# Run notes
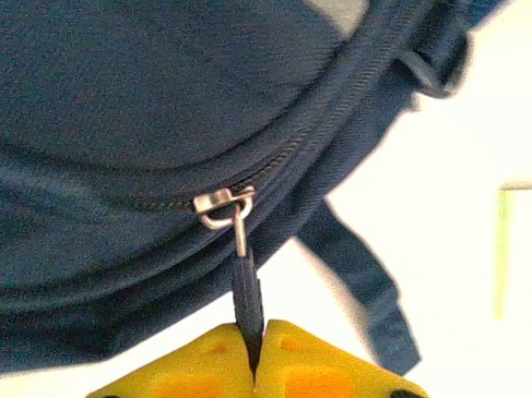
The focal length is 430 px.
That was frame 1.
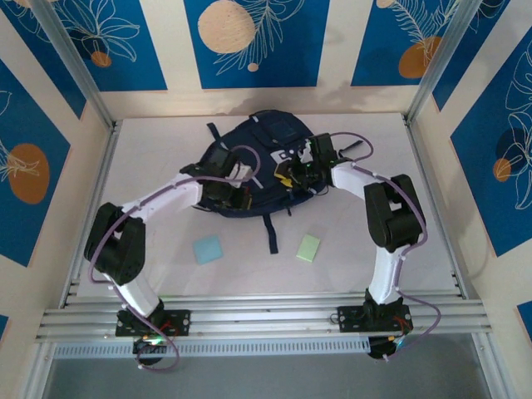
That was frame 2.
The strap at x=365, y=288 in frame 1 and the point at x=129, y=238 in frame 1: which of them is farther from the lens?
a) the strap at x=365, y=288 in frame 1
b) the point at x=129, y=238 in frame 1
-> a) the strap at x=365, y=288 in frame 1
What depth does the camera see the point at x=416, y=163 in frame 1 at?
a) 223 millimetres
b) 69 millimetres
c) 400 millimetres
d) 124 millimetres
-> a) 223 millimetres
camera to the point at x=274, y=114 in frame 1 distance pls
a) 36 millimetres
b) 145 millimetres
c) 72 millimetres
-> b) 145 millimetres
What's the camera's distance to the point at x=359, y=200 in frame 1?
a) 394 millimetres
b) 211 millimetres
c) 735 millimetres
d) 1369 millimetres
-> b) 211 millimetres
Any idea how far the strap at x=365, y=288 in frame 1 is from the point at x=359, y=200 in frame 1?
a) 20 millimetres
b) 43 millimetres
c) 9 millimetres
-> b) 43 millimetres
